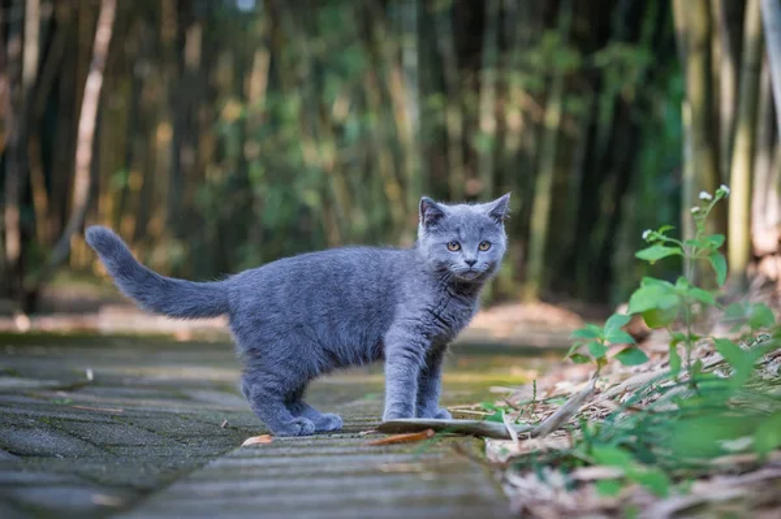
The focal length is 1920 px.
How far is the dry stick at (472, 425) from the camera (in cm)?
166.1
